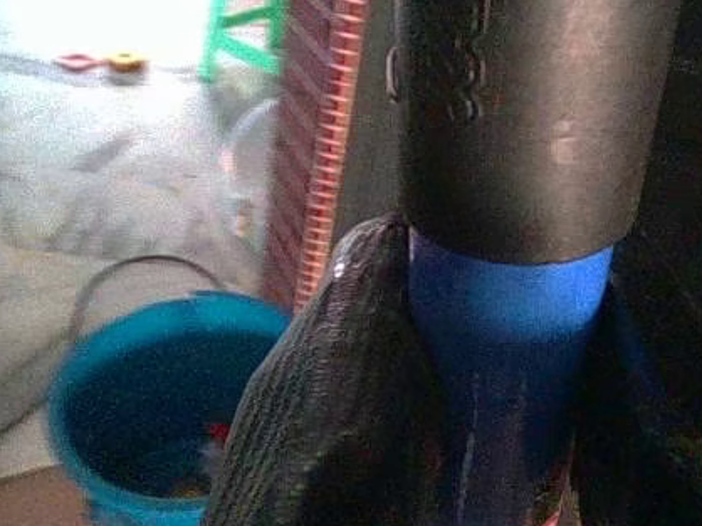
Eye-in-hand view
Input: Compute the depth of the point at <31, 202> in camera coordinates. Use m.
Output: 1.286 m
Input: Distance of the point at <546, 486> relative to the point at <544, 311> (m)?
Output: 0.030 m
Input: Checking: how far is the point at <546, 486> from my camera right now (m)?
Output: 0.085 m
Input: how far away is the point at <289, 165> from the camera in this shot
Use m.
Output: 0.934 m
